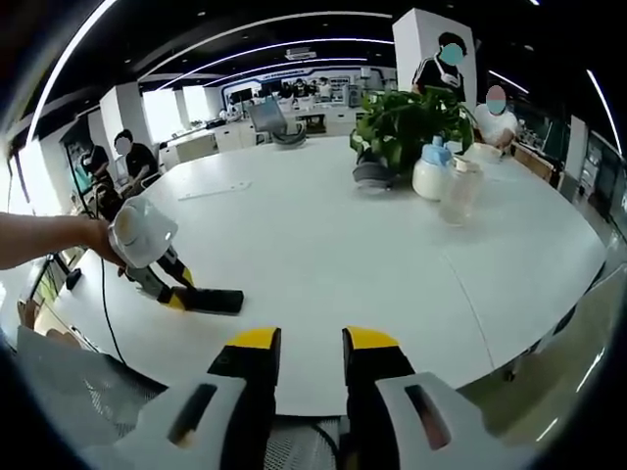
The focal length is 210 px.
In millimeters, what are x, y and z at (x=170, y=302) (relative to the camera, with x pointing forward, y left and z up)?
(254, 218, -104)

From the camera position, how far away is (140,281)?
0.661 ft

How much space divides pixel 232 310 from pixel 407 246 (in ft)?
1.037

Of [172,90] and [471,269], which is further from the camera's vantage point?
[172,90]

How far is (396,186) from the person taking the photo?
53.5cm

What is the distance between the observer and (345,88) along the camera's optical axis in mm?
2629

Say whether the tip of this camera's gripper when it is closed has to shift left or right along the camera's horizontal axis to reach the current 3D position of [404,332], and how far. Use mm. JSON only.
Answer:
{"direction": "right", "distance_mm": 109}

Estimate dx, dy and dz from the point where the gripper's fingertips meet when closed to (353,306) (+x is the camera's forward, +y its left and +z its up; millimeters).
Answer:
(145, -46, -45)

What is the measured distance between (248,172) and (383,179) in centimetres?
50.6

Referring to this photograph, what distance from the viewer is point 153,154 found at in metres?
1.794

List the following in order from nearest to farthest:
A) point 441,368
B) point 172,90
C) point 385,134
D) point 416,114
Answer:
1. point 441,368
2. point 416,114
3. point 385,134
4. point 172,90

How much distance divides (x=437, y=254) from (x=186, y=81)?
22.781 ft

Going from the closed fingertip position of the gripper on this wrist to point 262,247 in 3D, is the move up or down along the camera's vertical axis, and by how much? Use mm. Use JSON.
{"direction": "up", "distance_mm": 32}

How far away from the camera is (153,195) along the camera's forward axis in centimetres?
77.3

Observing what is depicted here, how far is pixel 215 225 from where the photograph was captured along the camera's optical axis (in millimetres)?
476

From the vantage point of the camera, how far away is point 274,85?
4.468 m

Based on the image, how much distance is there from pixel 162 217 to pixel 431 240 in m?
0.438

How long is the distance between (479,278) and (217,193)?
0.737 metres

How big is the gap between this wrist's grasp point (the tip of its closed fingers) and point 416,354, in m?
0.167

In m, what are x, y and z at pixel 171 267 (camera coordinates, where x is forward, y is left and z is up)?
(0.275, 0.225, -0.053)

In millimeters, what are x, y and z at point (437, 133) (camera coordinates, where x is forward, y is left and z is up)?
(416, -325, 263)

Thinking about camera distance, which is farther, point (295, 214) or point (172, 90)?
point (172, 90)

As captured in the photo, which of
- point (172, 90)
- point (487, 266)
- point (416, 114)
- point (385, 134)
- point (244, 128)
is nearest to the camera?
point (487, 266)

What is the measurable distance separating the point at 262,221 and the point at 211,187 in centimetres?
37.3

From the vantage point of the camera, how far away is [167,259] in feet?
0.862

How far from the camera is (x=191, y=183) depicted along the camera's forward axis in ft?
2.542

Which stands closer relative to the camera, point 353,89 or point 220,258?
point 220,258
